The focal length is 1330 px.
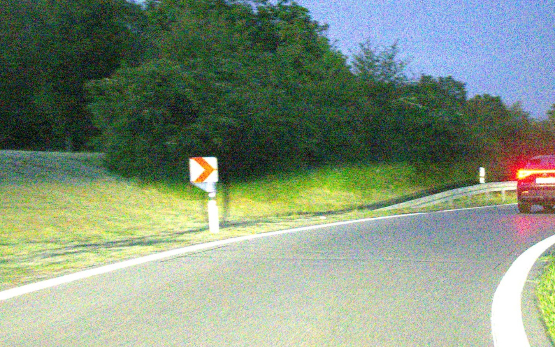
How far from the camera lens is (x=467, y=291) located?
16398 millimetres

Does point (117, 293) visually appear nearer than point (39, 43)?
Yes

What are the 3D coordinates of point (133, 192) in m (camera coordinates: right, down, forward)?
(-3.74, 0.49, 34.74)

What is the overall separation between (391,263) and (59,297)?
22.2 ft

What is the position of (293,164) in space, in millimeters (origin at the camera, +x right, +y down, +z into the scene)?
(481, -272, 40466)

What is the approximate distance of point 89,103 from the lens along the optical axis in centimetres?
4665

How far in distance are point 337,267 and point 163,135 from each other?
1780cm

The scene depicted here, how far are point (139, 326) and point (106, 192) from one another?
823 inches

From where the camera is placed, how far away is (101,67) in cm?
4601

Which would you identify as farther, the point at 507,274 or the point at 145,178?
the point at 145,178

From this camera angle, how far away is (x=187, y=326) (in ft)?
41.5

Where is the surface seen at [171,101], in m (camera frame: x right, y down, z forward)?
(-2.91, -1.98, 36.79)

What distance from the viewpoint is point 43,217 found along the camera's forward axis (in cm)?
2693

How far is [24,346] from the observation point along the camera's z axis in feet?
37.1

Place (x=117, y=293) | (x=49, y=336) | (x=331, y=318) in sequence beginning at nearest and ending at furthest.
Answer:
(x=49, y=336)
(x=331, y=318)
(x=117, y=293)

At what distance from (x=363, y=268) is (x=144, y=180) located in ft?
57.3

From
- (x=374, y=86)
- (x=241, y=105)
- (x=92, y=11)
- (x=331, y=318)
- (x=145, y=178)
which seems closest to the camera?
(x=331, y=318)

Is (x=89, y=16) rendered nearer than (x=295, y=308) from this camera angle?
No

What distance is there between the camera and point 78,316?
13.3 m

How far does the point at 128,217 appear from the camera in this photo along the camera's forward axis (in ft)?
102

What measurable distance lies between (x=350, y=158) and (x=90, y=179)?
1582 centimetres

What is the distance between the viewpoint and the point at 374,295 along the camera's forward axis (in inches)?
618

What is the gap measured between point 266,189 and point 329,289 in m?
23.9
